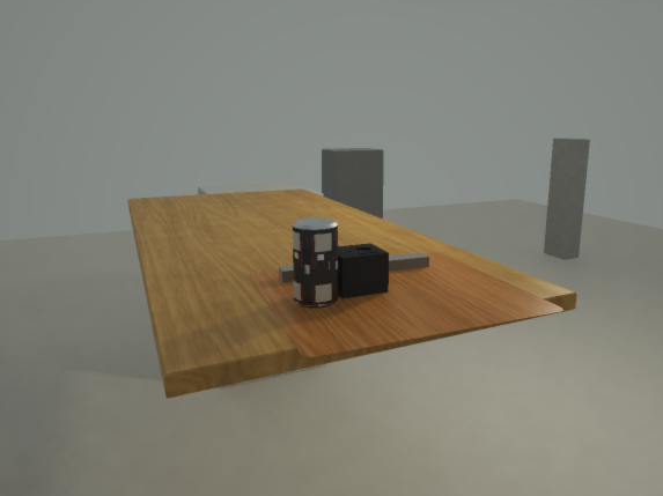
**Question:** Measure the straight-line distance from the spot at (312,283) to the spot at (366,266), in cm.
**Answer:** 9.7

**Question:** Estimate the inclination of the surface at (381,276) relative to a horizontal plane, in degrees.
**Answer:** 90

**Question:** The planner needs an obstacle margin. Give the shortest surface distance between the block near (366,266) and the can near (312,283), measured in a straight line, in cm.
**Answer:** 0.7

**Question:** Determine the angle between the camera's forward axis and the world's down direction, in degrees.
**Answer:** 75

